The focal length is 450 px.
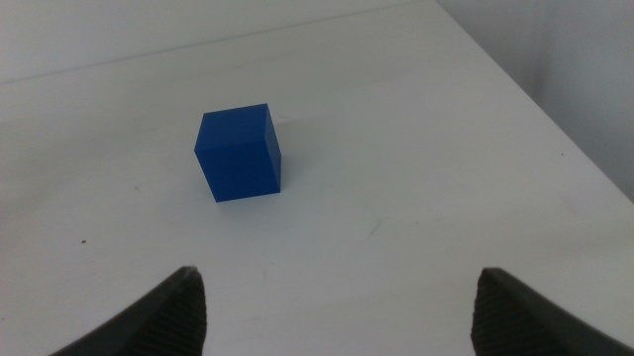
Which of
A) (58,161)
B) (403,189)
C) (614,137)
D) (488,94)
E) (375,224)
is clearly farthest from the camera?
(614,137)

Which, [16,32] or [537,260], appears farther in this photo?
[16,32]

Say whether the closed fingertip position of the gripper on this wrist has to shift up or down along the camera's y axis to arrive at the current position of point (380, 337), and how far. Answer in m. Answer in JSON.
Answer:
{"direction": "down", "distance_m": 0.052}

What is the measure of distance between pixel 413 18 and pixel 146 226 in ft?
1.381

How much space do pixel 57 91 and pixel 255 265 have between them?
43.0 cm

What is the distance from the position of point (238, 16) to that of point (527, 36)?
40.4 cm

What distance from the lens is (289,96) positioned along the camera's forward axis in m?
0.460

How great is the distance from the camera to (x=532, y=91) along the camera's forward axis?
67.5 centimetres

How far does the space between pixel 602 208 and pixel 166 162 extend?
0.336m

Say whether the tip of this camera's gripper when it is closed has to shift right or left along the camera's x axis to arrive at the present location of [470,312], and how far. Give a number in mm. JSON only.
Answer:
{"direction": "right", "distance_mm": 79}

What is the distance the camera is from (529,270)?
0.256 m

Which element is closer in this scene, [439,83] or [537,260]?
[537,260]

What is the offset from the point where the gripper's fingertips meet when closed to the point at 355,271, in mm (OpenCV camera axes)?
(20, 24, 156)

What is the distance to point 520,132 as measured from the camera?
0.355m

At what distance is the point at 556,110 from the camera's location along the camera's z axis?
619 mm

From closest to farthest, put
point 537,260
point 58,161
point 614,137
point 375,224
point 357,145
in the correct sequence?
point 537,260 → point 375,224 → point 357,145 → point 58,161 → point 614,137

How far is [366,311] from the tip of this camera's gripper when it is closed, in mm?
142

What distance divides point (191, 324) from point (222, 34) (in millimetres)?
562

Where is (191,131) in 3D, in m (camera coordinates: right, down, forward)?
(-0.116, -0.048, 0.438)

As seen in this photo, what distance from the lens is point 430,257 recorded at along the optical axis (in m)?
0.274

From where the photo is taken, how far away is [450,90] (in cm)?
42.0

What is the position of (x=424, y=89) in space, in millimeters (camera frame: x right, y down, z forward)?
(109, -87, 429)

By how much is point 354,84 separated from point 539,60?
34.3cm

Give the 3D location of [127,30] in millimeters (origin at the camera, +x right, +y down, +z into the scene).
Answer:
(-241, -198, 593)

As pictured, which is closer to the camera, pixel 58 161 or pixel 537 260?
pixel 537 260

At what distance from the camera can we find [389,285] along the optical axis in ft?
0.864

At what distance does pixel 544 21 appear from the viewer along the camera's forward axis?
0.608 metres
